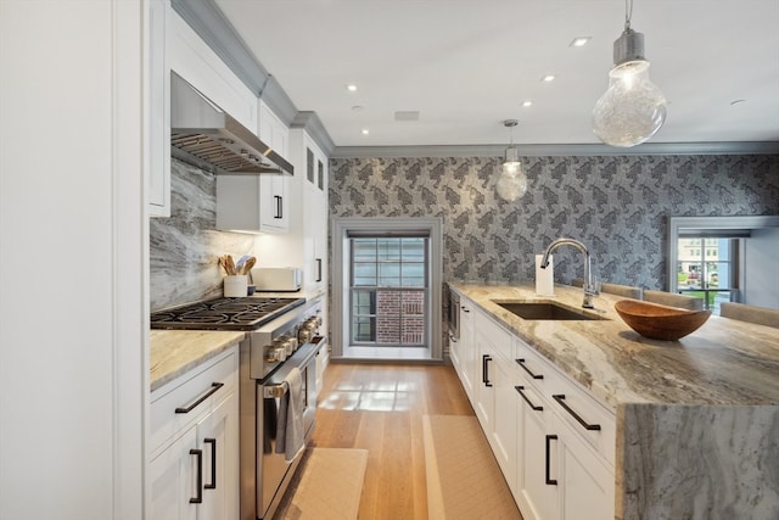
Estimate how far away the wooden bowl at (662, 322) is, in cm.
130.5
